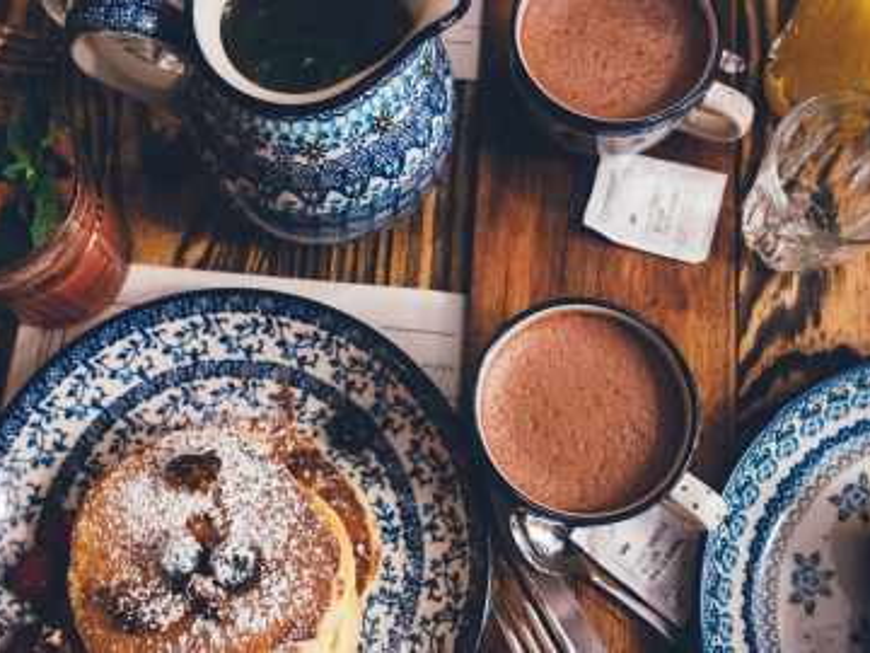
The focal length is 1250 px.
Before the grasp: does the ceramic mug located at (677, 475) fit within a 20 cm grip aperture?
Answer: yep
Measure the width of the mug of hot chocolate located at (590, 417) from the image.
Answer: about 8.5 cm
